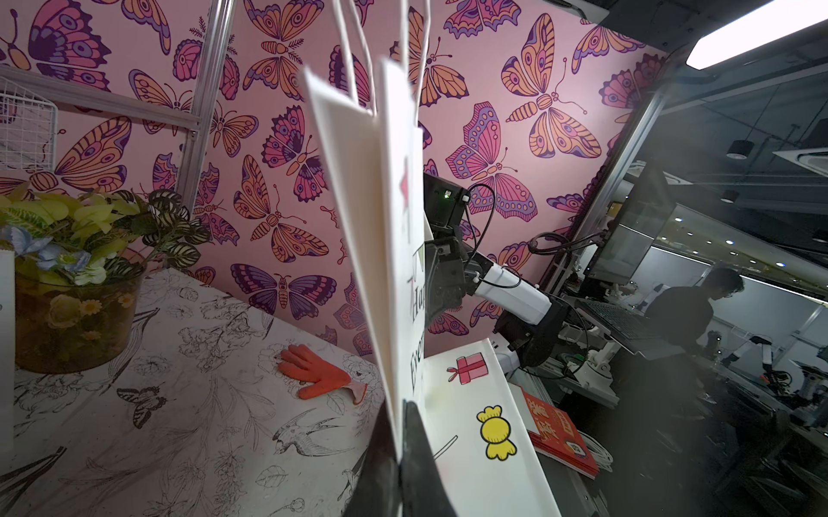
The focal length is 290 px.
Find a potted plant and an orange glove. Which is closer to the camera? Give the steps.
Potted plant: at (79, 272), depth ≈ 45.6 cm
Orange glove: at (303, 365), depth ≈ 68.9 cm
Comparison: 45.6 < 68.9
Closer: potted plant
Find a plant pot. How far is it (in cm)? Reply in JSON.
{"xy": [73, 324], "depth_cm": 46.5}
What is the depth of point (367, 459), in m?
0.07
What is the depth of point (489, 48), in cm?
66.1
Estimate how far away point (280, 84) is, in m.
0.73
